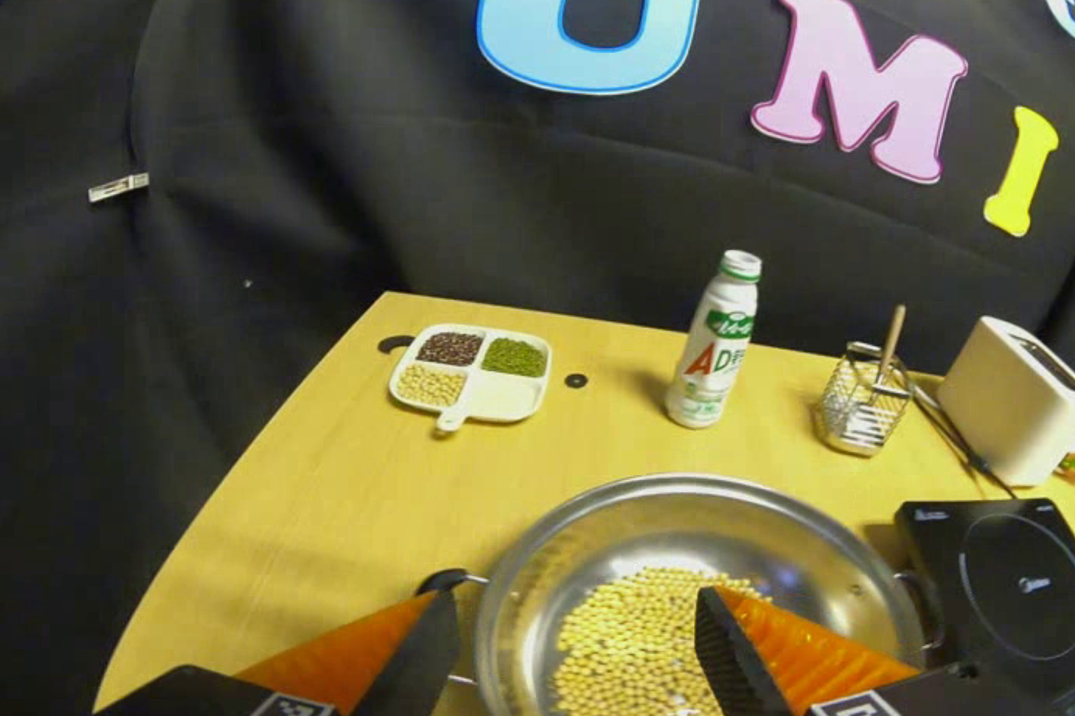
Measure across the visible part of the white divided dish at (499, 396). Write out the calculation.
Real size ≈ 16.4 cm
Opposite edges: (391, 371), (546, 388)
Size in the image = √((546 - 391)² + (388 - 371)²) = 156 px
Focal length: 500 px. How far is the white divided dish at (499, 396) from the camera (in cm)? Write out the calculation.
Distance = focal length × real size / size in the image = 500 × 16.4 / 156 = 52.6 cm
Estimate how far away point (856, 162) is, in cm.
60.6
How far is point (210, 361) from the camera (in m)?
0.66
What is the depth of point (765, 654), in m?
0.10
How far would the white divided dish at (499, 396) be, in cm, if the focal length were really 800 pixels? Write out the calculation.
Distance = focal length × real size / size in the image = 800 × 16.4 / 156 = 84.1 cm
